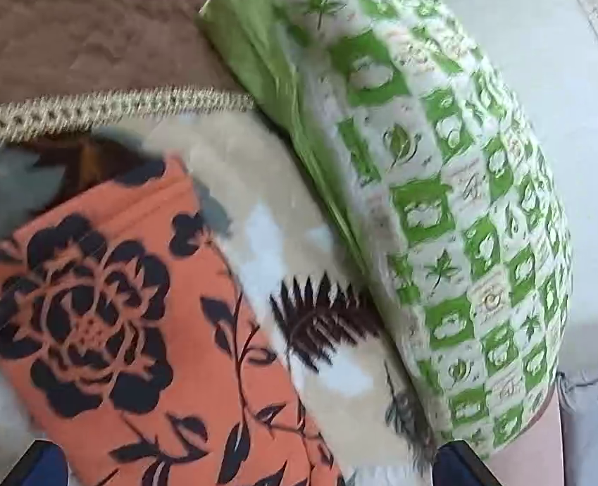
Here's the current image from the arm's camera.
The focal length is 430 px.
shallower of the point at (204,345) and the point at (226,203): point at (204,345)
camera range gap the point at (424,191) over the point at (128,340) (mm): 160
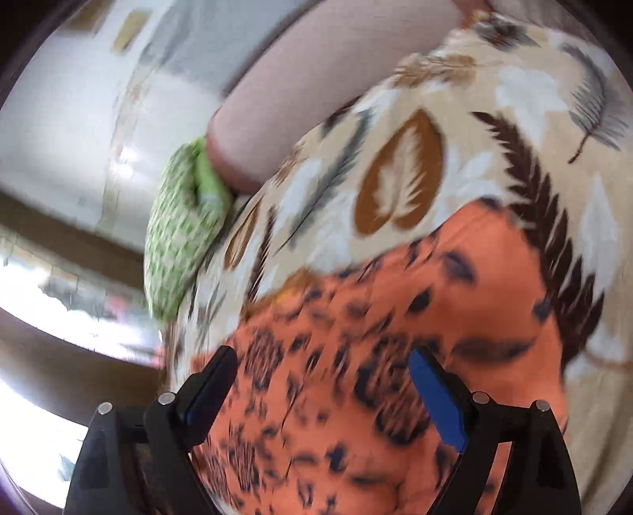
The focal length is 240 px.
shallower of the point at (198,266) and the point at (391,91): point at (391,91)
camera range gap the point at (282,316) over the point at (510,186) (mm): 124
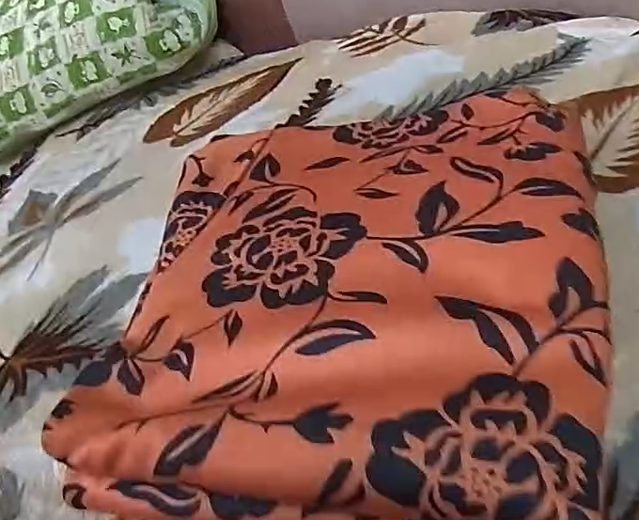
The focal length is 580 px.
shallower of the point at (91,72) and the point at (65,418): point at (65,418)
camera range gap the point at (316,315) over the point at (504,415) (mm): 64
